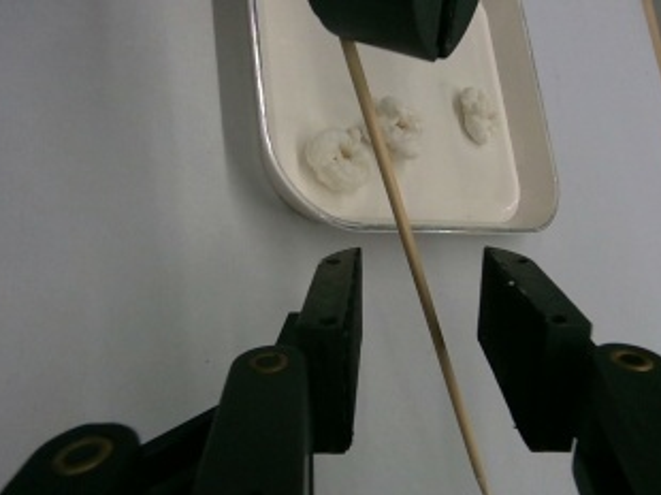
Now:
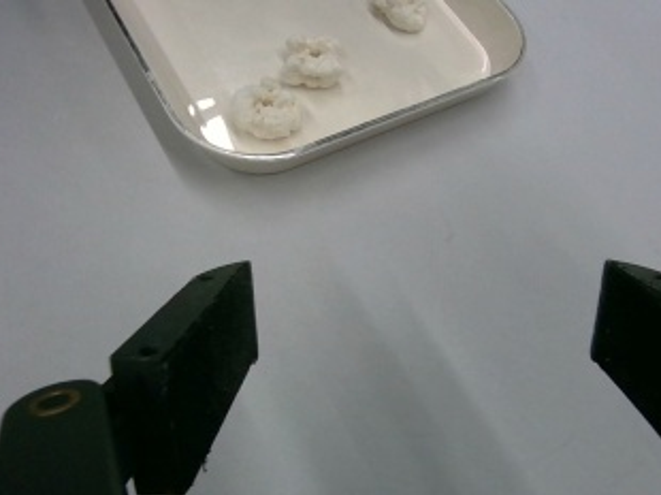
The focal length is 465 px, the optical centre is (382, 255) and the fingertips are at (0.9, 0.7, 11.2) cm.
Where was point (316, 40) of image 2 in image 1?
[408, 112]
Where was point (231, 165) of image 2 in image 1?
[286, 198]
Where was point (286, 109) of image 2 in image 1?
[359, 170]
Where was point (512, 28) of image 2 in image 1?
[552, 196]
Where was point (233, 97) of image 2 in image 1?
[319, 133]
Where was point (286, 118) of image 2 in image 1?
[356, 179]
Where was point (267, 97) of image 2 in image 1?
[349, 149]
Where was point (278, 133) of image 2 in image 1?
[342, 188]
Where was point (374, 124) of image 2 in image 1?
[427, 230]
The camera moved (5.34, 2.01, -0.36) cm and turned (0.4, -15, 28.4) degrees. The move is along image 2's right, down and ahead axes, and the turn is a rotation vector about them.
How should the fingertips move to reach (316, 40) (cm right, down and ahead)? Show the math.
Same point in image 1: (408, 112)
Lens distortion: small
With the camera's turn undone = (408, 112) rotated by (-0.4, 15, -28.4) degrees = (455, 86)
Disparity in x = 455 - 316 = 139 px
Pixels from centre = 455 - 382 = 73 px
Depth = (focal length * move right - pixels from centre * move ahead) / disparity = (465 * 5.34 - 73 * (-0.36)) / 139 = (2483.1 - (-26.28)) / 139 = 2509.38 / 139 = 18.1 cm
Right of the camera = (x - centre x) * depth / focal length = (316 - 382) * 18.1 / 465 = -2.6 cm
Down from the camera = (y - centre y) * depth / focal length = (40 - 255) * 18.1 / 465 = -8.4 cm
From the fingertips = (right, down, depth) - fingertips = (-2.6, -8.4, 18.1) - (0.9, 0.7, 11.2) = (-3.5, -9.1, 6.9) cm
Would the fingertips close on that exact spot? no
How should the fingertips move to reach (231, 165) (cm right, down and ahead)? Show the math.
Same point in image 1: (286, 198)
Lens distortion: small
With the camera's turn undone = (286, 198) rotated by (-0.4, 15, -28.4) degrees = (390, 225)
Disparity in x = 390 - 231 = 159 px
Pixels from centre = 390 - 382 = 8 px
Depth = (focal length * move right - pixels from centre * move ahead) / disparity = (465 * 5.34 - 8 * (-0.36)) / 159 = (2483.1 - (-2.88)) / 159 = 2485.98 / 159 = 15.6 cm
Right of the camera = (x - centre x) * depth / focal length = (231 - 382) * 15.6 / 465 = -5.1 cm
Down from the camera = (y - centre y) * depth / focal length = (165 - 255) * 15.6 / 465 = -3.0 cm
From the fingertips = (right, down, depth) - fingertips = (-5.1, -3.0, 15.6) - (0.9, 0.7, 11.2) = (-6.0, -3.7, 4.4) cm
Would the fingertips close on that exact spot? no
